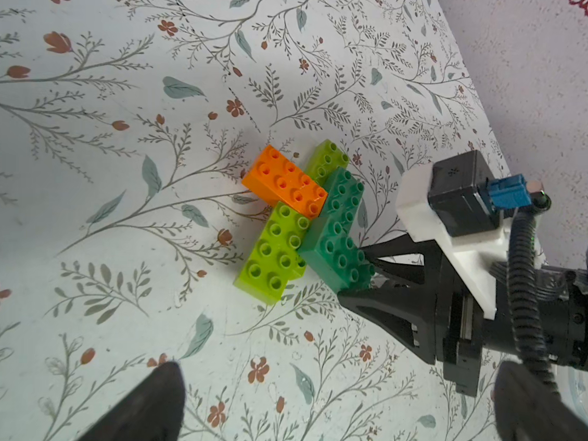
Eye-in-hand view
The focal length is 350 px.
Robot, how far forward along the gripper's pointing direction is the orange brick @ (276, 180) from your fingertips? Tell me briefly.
It's 0.187 m.
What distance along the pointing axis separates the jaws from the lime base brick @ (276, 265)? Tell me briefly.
Close to 0.143 m.
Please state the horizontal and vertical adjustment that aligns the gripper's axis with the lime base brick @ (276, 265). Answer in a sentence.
It's 0.050 m left and 0.082 m down in the gripper's frame.
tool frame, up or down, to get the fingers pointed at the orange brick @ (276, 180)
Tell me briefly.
You'd move down.
